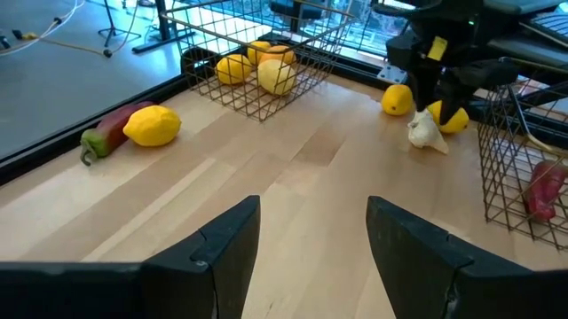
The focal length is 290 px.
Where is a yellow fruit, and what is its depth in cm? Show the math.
Pixel: (151, 128)
Edges: (141, 145), (164, 107)
Size in pixels = √((164 − 141)² + (145 − 107)²) = 44 px
Real size ≈ 5.6 cm
Distance from the camera = focal length × real size / size in pixels = 290 × 5.6 / 44 = 36.9 cm
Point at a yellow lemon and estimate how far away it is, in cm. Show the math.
Pixel: (397, 97)
Edges: (397, 84), (397, 114)
Size in pixels = 114 − 84 = 30 px
Real size ≈ 5.3 cm
Distance from the camera = focal length × real size / size in pixels = 290 × 5.3 / 30 = 51.2 cm
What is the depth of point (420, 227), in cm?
7.8
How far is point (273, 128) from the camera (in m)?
0.443
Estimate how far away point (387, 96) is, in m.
0.500
